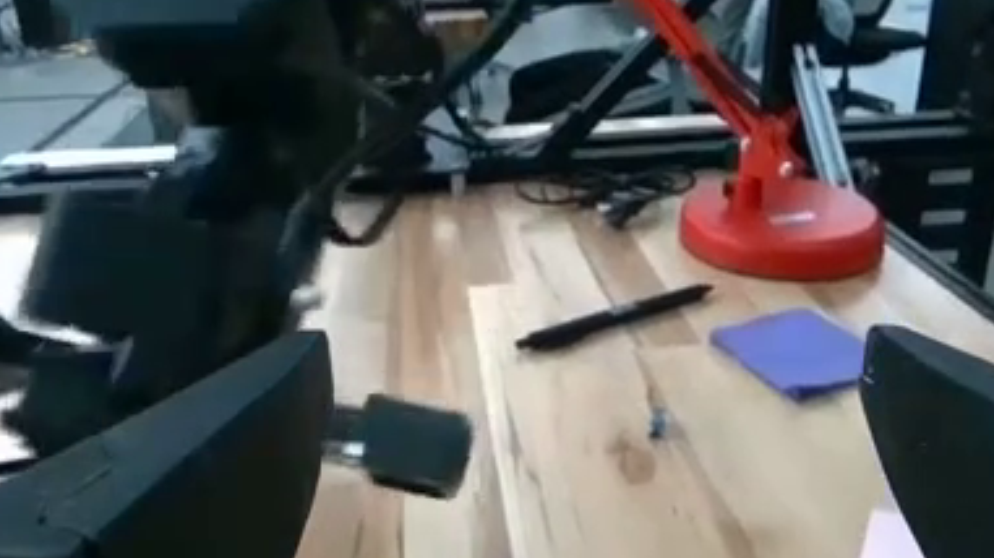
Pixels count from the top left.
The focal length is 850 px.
### How far away along the pointing direction is the black pen at (577, 329) from the gripper fingertips? (in m) Answer in JSON.
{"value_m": 0.365}

